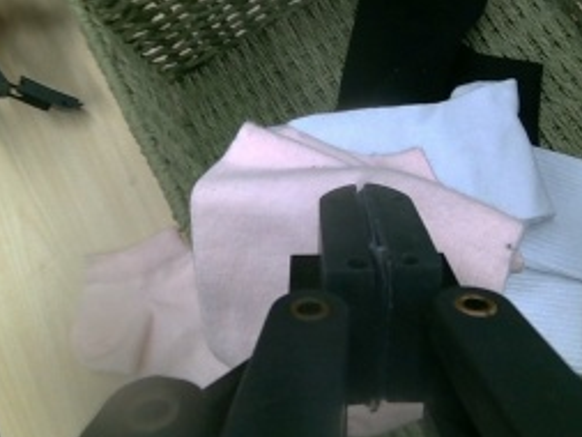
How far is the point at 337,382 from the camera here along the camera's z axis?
5.8cm

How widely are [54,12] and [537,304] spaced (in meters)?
0.385

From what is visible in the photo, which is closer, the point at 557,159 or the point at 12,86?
the point at 557,159

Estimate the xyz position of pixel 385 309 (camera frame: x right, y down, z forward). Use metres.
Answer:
(0.015, 0.015, 0.080)

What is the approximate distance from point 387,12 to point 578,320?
0.213m

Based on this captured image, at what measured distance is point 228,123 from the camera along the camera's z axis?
32.7 cm

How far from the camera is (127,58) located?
0.254 m

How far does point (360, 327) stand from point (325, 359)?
0.78 inches

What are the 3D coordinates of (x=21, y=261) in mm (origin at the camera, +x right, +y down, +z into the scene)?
(-180, 28, 346)

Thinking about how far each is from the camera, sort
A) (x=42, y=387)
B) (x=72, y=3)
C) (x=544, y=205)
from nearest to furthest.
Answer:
(x=72, y=3) → (x=544, y=205) → (x=42, y=387)

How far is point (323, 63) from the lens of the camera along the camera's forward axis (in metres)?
0.323

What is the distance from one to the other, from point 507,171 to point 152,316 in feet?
0.753

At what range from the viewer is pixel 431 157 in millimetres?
273

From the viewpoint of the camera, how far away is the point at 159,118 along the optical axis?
252mm

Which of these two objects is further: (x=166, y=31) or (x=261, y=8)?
(x=261, y=8)

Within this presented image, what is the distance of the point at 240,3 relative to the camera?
0.295 metres

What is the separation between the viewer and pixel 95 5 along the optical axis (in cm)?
24.3

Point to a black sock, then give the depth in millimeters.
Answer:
[417,26], 297 millimeters
